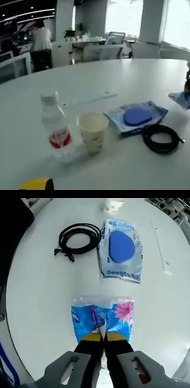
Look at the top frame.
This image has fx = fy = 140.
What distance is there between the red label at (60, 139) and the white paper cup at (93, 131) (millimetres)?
Somewhere around 73 millimetres.

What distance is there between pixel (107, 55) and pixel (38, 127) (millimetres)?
Somewhere around 989 millimetres.

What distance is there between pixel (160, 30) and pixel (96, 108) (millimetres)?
Somewhere around 2672 millimetres.

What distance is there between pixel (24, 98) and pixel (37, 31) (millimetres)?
Somewhere around 2461 millimetres.

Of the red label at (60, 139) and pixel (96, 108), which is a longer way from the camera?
Pixel (96, 108) is more distant.

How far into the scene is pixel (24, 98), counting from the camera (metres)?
Roughly 0.636 metres.

